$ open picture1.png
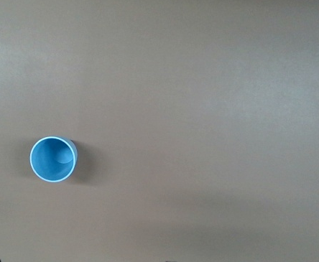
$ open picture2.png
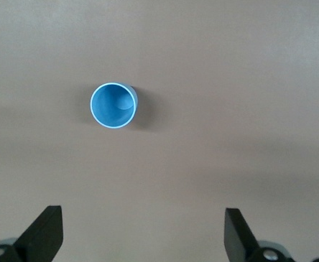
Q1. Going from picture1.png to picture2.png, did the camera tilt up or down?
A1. Down.

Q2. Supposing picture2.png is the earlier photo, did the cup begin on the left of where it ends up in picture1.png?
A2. No.

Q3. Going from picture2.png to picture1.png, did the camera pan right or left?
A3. Right.

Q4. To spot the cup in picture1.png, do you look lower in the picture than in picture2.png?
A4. Yes.

